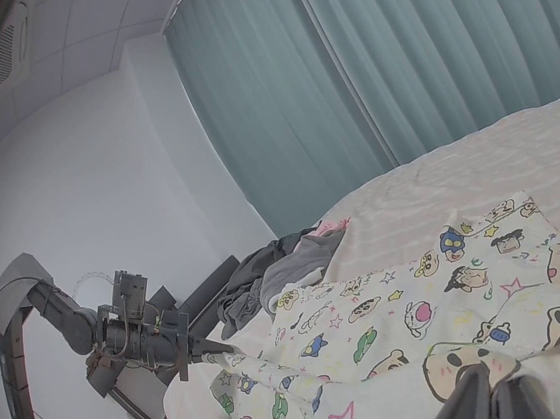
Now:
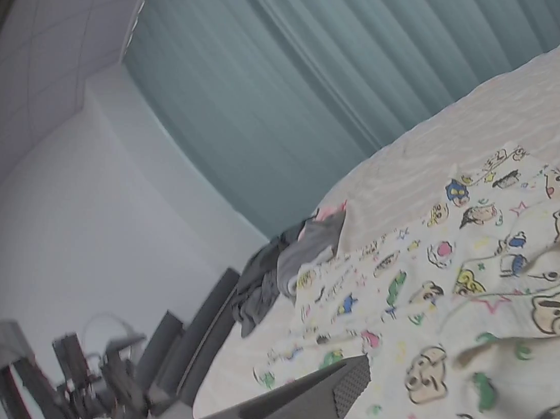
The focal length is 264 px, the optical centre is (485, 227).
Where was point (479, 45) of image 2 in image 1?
[509, 76]
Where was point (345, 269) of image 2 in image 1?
[324, 302]
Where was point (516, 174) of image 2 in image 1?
[520, 235]
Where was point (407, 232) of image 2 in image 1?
[392, 277]
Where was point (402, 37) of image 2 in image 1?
[434, 58]
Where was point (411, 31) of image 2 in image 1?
[444, 54]
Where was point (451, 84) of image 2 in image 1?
[477, 110]
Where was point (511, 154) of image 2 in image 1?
[520, 207]
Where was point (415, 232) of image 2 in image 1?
[400, 280]
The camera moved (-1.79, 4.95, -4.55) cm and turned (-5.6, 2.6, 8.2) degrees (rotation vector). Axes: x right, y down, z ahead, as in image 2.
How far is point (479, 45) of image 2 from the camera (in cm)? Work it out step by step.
Match in image 1: (509, 76)
Lens distortion: too large to triangulate
Depth ~ 129.4 cm
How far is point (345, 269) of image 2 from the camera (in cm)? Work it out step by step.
Match in image 1: (324, 302)
Lens distortion: too large to triangulate
Depth ~ 43.7 cm
